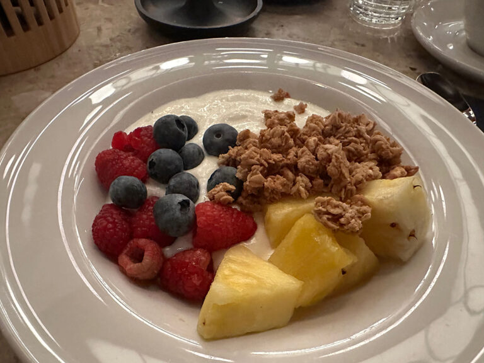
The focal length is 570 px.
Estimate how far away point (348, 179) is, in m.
0.219
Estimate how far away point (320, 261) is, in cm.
20.4
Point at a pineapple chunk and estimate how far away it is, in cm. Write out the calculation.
Position in the image: (246, 296)
Edge pixels: (198, 321), (290, 276)
Apparent size = √((290 - 198)² + (321 - 276)²) = 102 px
True size ≈ 3.5 cm
Depth = focal length · true size / apparent size = 570 · 3.5 / 102 = 19.6 cm
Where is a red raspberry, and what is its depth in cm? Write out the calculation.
Position in the image: (221, 226)
Edge pixels: (196, 226), (256, 226)
Apparent size = 256 - 196 = 60 px
True size ≈ 2.3 cm
Depth = focal length · true size / apparent size = 570 · 2.3 / 60 = 21.9 cm
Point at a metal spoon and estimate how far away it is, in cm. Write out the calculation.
Position in the image: (447, 92)
Edge pixels: (422, 73), (476, 121)
Apparent size = √((476 - 422)² + (121 - 73)²) = 72 px
True size ≈ 3.7 cm
Depth = focal length · true size / apparent size = 570 · 3.7 / 72 = 29.3 cm
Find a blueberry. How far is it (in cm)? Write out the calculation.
Position in the image: (174, 214)
Edge pixels: (161, 197), (187, 231)
Apparent size = √((187 - 161)² + (231 - 197)²) = 43 px
True size ≈ 1.6 cm
Depth = focal length · true size / apparent size = 570 · 1.6 / 43 = 21.2 cm
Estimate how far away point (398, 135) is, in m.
0.257
